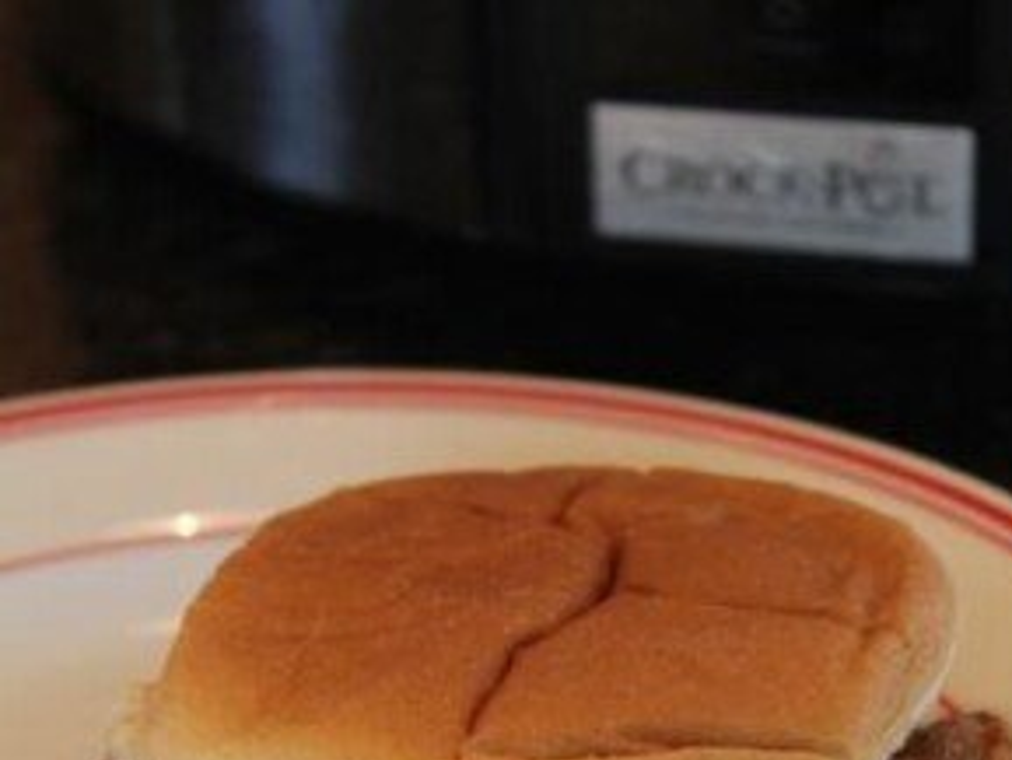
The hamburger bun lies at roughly 0.56 metres from the camera.
